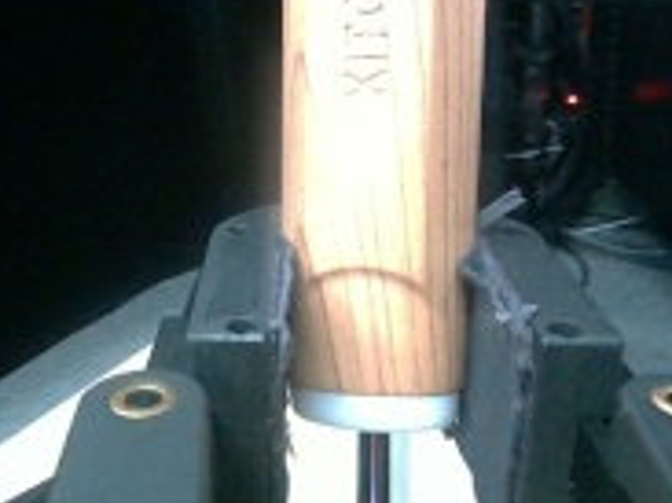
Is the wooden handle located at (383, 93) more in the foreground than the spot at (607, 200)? Yes.
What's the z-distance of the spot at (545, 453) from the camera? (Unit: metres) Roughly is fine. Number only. 0.08
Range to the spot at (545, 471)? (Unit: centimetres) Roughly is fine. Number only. 8
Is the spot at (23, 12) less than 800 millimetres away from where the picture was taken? No.
